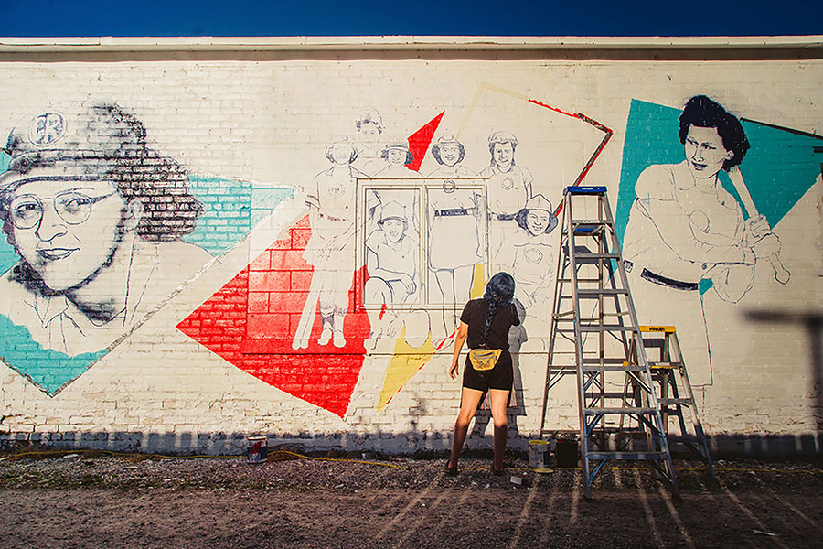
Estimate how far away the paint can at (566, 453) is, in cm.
526.6
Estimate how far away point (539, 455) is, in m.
5.25
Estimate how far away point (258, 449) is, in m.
5.48
